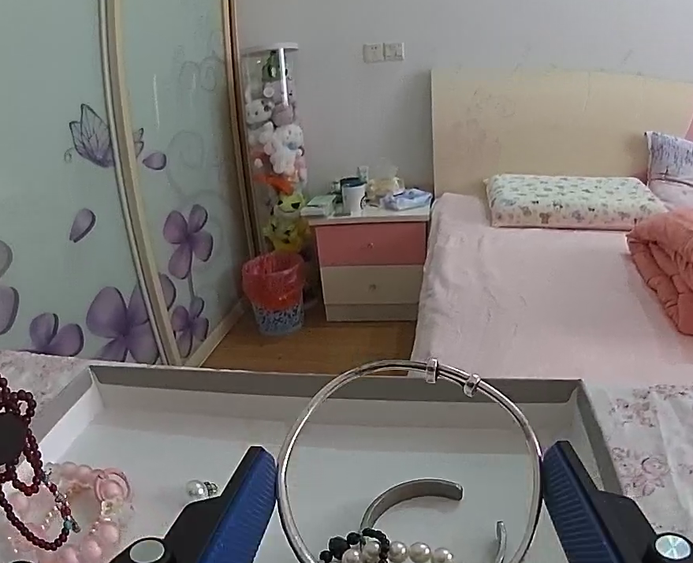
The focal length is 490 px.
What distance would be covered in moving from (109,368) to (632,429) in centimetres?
34.1

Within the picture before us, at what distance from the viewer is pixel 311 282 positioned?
209.0 centimetres

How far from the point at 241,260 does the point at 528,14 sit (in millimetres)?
1670

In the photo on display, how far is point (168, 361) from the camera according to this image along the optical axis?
1640 mm

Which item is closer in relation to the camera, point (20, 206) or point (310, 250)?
point (20, 206)

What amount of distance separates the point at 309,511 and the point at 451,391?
101 mm

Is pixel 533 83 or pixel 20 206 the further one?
pixel 533 83

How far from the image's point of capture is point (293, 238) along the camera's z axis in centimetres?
205.9

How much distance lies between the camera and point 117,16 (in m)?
1.226

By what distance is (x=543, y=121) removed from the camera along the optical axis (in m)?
1.810

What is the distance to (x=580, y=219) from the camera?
1.494m

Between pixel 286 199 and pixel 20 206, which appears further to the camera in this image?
pixel 286 199

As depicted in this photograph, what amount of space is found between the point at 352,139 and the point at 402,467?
198.3 centimetres

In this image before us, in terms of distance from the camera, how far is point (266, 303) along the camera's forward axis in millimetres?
1925

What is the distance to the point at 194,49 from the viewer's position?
1.738 m

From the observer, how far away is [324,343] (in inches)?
74.18

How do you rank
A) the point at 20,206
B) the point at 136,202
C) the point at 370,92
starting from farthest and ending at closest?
the point at 370,92 > the point at 136,202 > the point at 20,206

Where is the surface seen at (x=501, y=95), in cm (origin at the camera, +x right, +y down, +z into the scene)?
(60.8, -77.4, 182.5)

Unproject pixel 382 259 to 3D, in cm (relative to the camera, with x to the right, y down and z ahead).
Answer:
(13.9, -8.7, 187.5)

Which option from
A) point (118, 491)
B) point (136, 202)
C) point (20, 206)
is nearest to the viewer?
point (118, 491)

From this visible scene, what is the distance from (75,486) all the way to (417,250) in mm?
1671

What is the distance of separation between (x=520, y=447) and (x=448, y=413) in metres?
0.044

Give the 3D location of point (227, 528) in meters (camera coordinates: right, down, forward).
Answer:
(-0.024, 0.046, 0.082)
